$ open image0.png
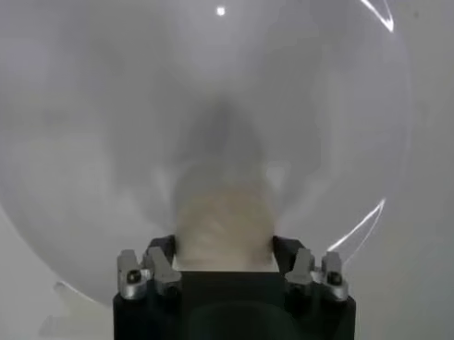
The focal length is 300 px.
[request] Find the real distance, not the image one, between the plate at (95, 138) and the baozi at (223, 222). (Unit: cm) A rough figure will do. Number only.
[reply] 11
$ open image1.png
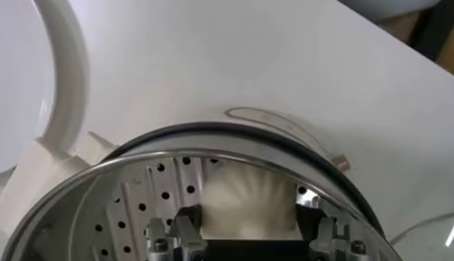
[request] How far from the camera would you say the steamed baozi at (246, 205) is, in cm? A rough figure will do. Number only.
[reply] 22
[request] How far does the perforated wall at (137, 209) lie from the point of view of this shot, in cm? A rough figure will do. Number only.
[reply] 26
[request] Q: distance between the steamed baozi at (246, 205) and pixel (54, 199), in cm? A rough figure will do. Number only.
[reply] 14
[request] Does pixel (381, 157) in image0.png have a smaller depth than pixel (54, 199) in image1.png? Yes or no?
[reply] No
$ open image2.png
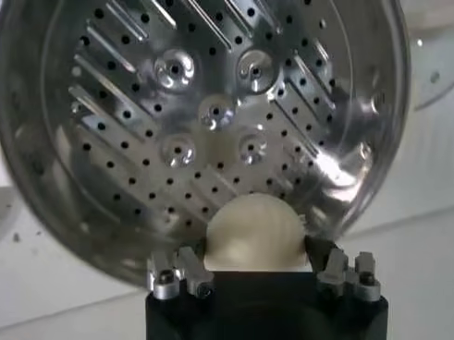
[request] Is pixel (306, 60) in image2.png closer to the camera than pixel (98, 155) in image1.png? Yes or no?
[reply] No
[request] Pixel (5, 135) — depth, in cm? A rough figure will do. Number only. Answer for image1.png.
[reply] 41
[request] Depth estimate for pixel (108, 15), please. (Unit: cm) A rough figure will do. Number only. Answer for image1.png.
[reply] 36
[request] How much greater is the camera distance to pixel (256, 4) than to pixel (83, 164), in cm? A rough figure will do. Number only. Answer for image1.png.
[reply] 12
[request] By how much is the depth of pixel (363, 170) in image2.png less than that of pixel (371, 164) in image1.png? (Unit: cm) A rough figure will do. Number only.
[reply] 9
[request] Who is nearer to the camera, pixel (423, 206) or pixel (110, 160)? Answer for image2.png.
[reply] pixel (110, 160)
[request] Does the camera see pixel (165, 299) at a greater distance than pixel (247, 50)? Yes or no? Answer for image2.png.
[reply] No
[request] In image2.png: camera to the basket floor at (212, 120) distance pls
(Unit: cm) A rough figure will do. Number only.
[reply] 29
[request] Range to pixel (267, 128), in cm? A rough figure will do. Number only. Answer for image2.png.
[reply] 30
